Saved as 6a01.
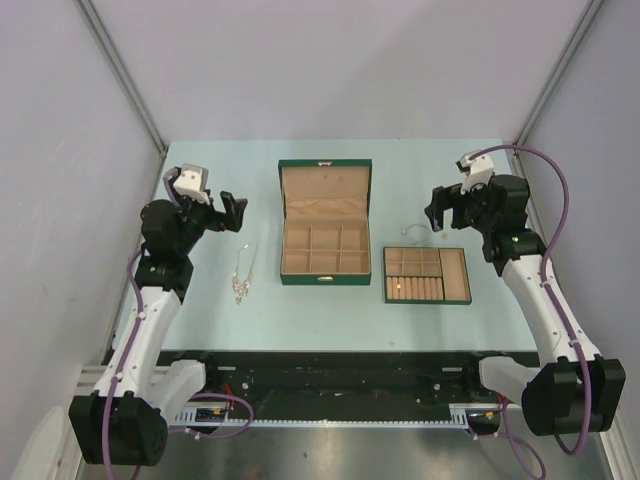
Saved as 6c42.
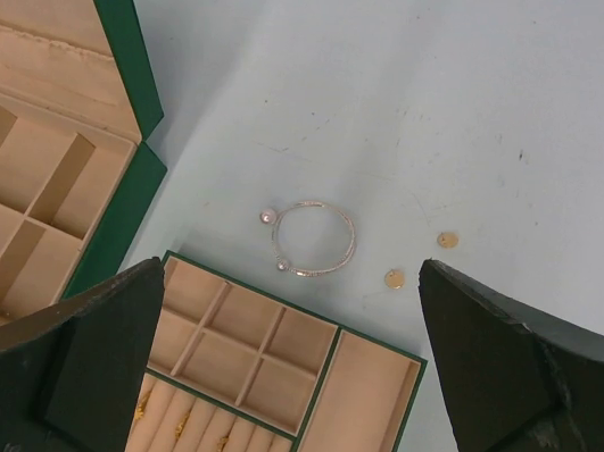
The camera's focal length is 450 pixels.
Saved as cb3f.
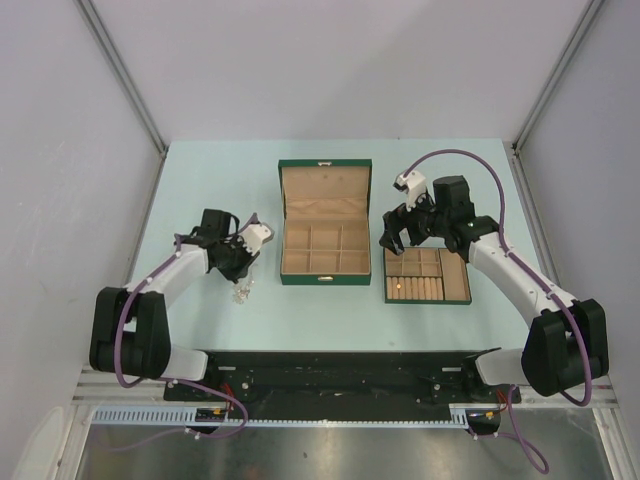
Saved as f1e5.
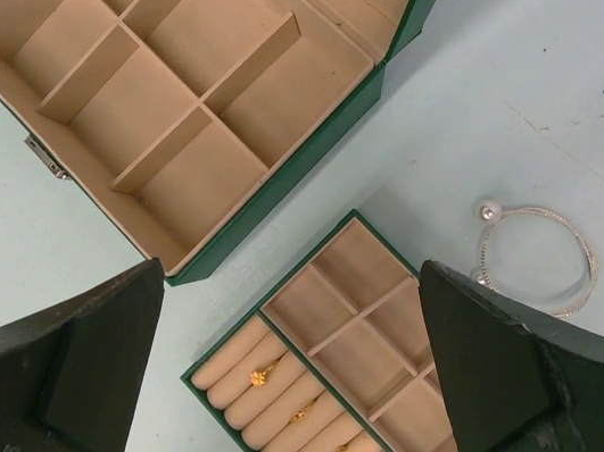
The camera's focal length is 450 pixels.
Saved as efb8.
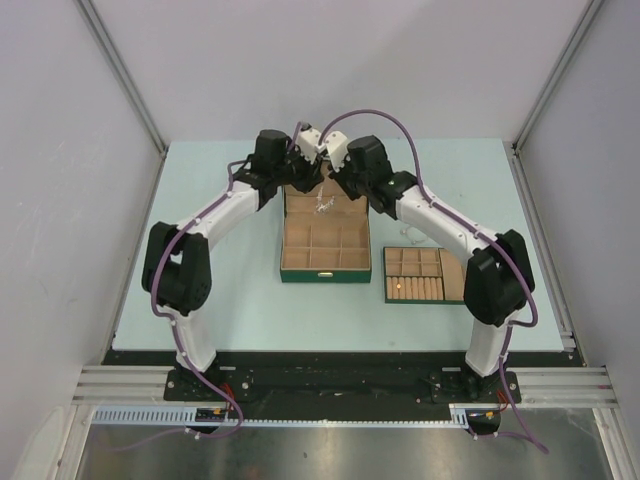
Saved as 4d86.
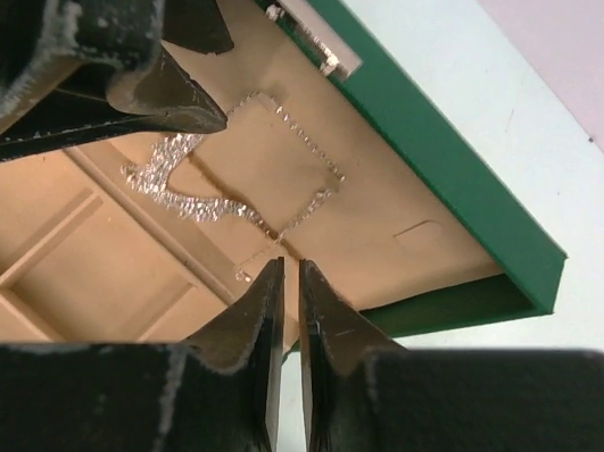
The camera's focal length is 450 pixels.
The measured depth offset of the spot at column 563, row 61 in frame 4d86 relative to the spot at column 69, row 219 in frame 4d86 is 124 mm.
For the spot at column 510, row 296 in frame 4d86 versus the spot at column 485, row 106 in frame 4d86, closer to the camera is the spot at column 510, row 296 in frame 4d86.
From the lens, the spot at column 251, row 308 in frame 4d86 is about 100 mm away.
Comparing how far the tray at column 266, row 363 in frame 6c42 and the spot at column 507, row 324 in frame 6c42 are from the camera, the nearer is the spot at column 507, row 324 in frame 6c42.
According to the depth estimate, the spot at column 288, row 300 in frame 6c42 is 361 mm from the camera.
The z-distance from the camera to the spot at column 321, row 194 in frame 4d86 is 180 mm.
